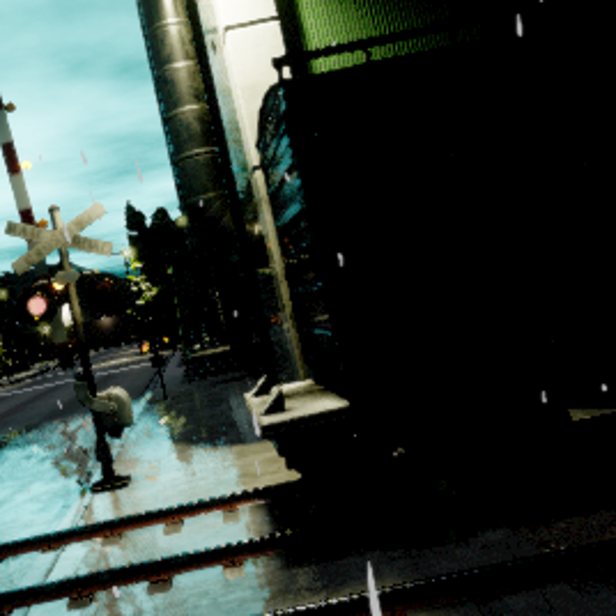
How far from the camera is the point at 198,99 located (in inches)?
526

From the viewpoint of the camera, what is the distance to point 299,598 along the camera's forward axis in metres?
6.91

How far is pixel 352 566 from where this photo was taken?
748cm

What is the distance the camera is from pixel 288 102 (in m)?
7.63

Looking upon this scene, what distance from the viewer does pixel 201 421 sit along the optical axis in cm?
1864

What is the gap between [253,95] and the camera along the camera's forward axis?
1255 centimetres

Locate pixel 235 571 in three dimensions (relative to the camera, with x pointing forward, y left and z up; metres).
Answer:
(7.77, 0.80, -2.73)

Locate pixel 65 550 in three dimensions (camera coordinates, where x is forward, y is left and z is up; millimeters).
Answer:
(9620, 3282, -3237)

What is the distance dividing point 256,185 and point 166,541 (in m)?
6.32

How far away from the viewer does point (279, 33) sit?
12.6 meters

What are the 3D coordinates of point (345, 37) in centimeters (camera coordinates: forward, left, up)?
(1301, -60, 479)

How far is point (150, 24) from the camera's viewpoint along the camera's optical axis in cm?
1335

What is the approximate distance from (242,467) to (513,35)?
7.95 m

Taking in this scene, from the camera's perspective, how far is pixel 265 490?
1016 centimetres
